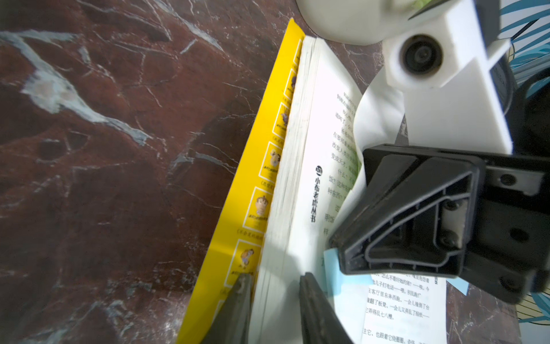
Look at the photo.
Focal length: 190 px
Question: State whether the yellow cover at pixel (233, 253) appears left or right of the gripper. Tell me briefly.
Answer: The answer is left.

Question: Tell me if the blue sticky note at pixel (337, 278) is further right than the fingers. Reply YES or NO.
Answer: YES.

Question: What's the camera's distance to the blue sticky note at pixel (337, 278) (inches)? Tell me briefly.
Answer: It's 3.8 in away.

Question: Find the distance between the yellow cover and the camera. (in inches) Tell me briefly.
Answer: Looks like 3.7 in.

